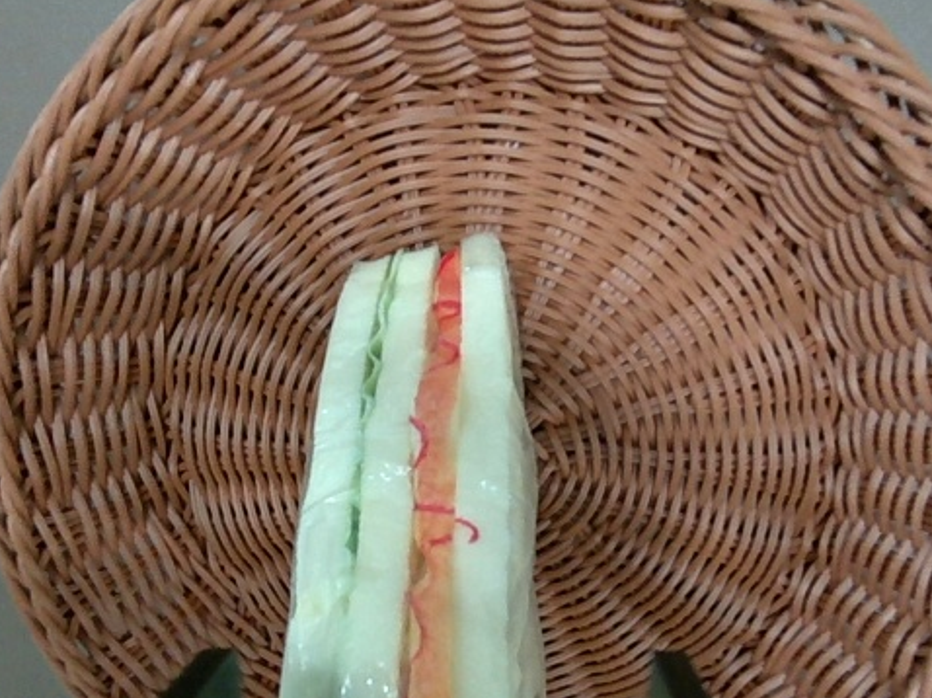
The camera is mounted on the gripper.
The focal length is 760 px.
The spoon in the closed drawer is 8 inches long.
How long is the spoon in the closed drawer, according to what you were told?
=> 8 inches
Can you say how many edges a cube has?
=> Twelve edges
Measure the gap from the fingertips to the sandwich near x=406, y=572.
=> Approximately 2.3 cm.
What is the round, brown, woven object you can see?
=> A wicker basket
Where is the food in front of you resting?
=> The sandwich is in the wicker basket.
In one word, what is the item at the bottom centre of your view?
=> Sandwich
